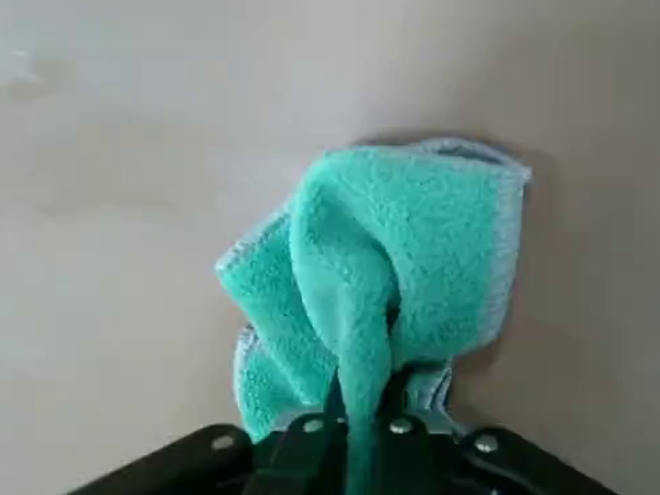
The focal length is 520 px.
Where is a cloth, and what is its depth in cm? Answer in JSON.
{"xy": [408, 228], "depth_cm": 12.6}
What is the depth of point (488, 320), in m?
0.14
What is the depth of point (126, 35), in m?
0.16
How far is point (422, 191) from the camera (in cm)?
12.6
